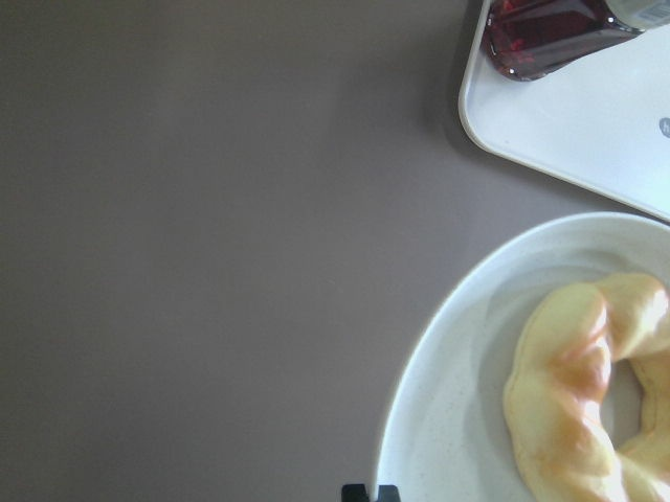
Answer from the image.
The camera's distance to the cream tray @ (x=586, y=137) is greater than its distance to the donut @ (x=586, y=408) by 20.3cm.
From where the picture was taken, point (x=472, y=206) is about 34.4cm away.
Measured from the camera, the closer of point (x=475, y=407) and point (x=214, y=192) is point (x=475, y=407).
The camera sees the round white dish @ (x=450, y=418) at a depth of 17.7cm.
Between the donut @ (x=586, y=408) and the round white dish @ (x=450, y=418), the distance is 4.7cm.
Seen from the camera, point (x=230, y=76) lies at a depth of 28.9cm.
